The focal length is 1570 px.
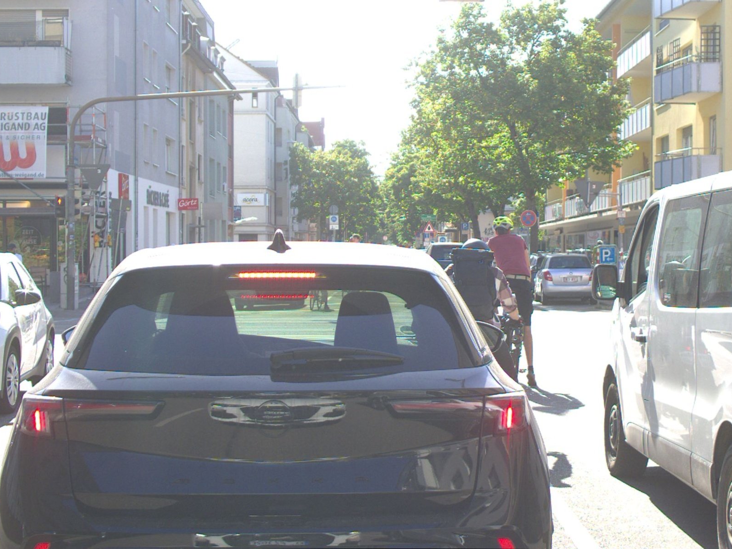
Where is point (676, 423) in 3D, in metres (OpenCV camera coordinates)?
(1.71, 0.81, 8.60)

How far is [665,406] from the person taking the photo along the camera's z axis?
901 cm

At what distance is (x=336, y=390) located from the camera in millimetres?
4693

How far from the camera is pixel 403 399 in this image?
471 cm

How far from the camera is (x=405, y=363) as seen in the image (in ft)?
16.2

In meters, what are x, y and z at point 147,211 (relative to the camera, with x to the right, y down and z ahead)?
(-7.21, -2.06, 51.71)

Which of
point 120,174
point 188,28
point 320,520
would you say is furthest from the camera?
point 188,28

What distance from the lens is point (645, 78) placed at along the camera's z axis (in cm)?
6803

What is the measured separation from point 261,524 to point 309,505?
157mm

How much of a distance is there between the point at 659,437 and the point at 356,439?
4.78 metres

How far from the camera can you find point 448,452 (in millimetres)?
4797

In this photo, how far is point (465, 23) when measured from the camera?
184 feet

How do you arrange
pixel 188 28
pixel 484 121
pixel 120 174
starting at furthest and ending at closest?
pixel 188 28 → pixel 484 121 → pixel 120 174

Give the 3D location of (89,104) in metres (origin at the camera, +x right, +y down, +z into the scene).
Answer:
(-8.29, -5.07, 47.06)

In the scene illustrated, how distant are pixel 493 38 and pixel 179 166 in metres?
12.9

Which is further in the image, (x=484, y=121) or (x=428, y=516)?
(x=484, y=121)

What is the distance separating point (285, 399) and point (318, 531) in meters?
0.40

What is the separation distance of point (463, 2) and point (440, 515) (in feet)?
142

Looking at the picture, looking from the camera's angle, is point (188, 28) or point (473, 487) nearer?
point (473, 487)

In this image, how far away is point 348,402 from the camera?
4655 mm

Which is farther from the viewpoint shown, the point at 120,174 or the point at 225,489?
the point at 120,174

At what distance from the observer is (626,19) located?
71.0 meters

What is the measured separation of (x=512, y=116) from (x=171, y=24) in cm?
1334
